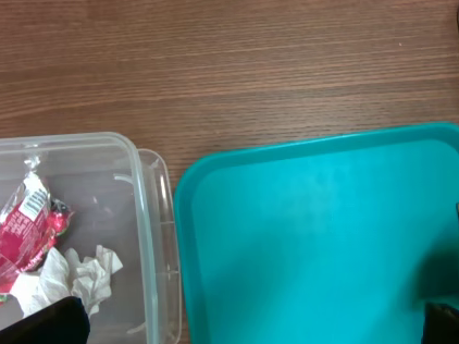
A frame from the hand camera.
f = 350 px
The red wrapper, left or right of the fingertips, and how much? Measure in mm. Digits only. Count right as positive.
Answer:
-205
The teal tray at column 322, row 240 closer than 490 mm to the fingertips?
Answer:
Yes
if the hand moves 300 mm straight ahead, does it still fall short of the red wrapper
Answer:
No
